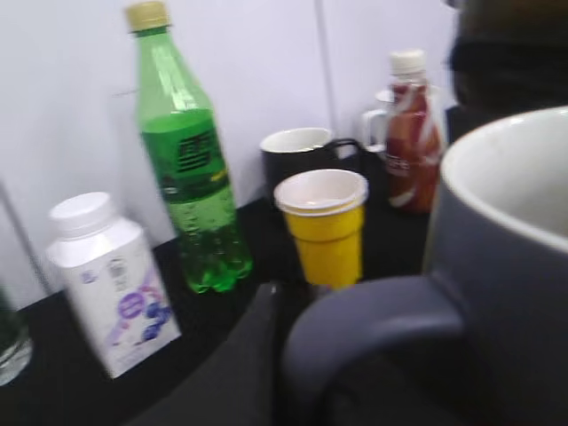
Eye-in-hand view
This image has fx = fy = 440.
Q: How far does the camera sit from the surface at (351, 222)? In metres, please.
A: 0.332 metres
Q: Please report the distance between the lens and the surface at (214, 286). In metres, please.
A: 0.373 metres
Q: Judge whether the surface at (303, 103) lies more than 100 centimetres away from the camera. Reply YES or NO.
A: NO
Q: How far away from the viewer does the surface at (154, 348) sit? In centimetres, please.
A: 31.6 centimetres
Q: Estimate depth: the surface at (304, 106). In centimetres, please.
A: 57.2 centimetres
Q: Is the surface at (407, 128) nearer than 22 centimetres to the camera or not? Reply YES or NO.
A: NO
